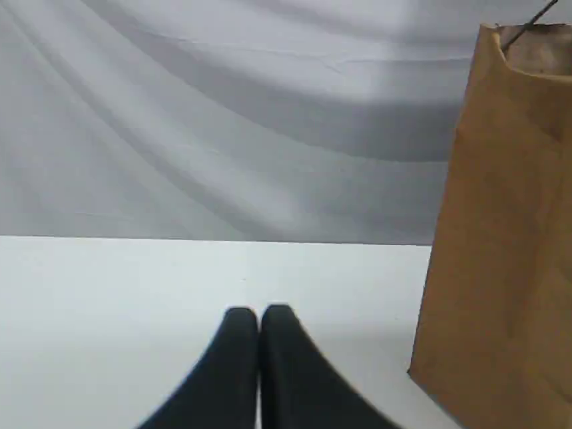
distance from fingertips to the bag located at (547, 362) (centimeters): 29
